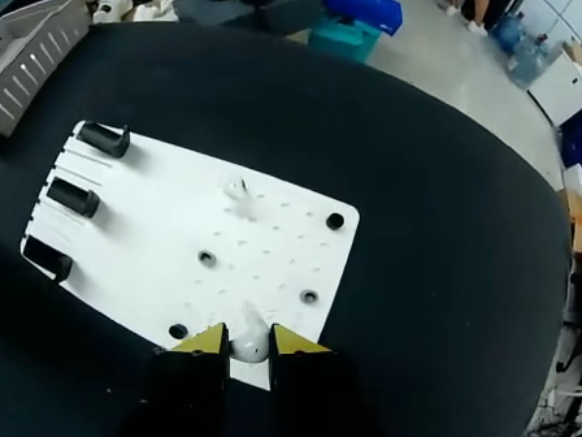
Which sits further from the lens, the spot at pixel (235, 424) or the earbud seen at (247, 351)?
The spot at pixel (235, 424).
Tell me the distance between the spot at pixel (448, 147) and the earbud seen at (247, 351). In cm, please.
About 28.1 centimeters.
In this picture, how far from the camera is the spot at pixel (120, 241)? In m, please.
About 0.194 meters.
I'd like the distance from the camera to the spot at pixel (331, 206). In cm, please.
About 22.0 centimeters.
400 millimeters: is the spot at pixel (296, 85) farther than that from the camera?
Nope.
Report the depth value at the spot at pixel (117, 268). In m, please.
About 0.188 meters.
